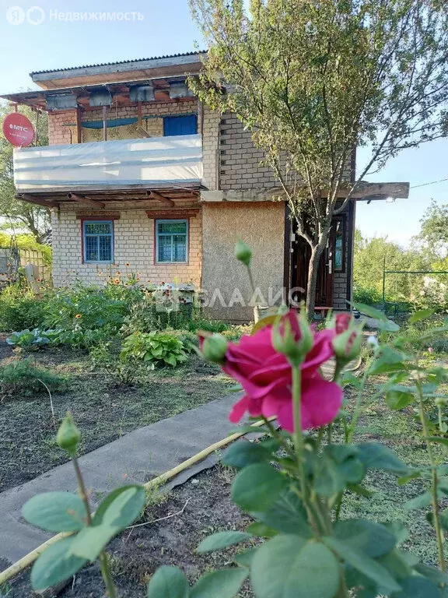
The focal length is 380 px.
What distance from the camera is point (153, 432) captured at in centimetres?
261

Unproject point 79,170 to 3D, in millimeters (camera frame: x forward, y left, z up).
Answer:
(8773, 3290, 2917)

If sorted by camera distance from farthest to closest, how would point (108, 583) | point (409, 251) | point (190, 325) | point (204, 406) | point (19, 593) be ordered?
1. point (409, 251)
2. point (190, 325)
3. point (204, 406)
4. point (19, 593)
5. point (108, 583)

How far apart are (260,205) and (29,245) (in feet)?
29.3

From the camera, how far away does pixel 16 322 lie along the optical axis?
6.44 meters

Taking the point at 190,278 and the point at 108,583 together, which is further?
the point at 190,278

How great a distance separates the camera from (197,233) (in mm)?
9477

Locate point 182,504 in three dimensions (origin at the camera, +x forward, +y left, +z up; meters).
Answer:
(1.78, 0.19, -0.95)

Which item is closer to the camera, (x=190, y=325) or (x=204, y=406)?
(x=204, y=406)

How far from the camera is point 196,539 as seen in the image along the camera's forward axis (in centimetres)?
152

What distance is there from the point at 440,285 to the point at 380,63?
212 inches

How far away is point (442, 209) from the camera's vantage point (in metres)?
17.4

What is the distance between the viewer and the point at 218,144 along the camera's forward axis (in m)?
8.58

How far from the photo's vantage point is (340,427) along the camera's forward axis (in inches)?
102

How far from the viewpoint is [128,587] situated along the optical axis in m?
1.27

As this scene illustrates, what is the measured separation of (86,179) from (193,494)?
8.36 m

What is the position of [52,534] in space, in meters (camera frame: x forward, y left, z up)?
(1.58, 0.71, -0.97)

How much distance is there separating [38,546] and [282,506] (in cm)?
147

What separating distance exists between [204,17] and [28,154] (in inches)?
209

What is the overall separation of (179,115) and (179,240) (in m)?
3.08

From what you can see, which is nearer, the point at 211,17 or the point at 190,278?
the point at 211,17

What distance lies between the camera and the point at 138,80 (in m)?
8.38

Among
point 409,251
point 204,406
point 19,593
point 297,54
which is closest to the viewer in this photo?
point 19,593
